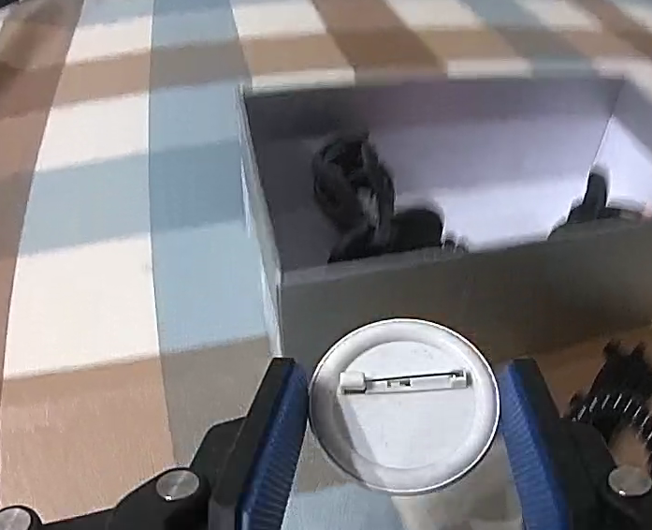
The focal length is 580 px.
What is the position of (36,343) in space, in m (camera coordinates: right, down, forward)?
(-0.113, 0.031, 0.202)

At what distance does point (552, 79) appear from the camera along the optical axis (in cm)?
23.3

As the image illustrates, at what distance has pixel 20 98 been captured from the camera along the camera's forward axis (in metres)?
0.323

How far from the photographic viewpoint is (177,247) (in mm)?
239

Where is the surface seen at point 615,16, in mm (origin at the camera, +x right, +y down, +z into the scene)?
(274, -240, 468)

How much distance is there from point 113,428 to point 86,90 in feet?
0.767

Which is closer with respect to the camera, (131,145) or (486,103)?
(486,103)

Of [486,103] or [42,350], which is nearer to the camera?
[42,350]

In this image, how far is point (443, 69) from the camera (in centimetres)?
35.8

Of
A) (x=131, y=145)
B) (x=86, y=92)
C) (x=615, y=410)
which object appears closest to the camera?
(x=615, y=410)

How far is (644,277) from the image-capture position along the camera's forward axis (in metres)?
0.187

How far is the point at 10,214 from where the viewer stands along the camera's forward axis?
0.250m

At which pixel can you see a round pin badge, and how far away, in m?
[405, 406], 0.125 m

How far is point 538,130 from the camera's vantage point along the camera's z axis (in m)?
0.251

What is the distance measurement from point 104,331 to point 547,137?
215 millimetres

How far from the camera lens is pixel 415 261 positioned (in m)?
0.149

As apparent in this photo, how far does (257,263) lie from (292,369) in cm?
11.9

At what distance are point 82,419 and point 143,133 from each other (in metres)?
0.169
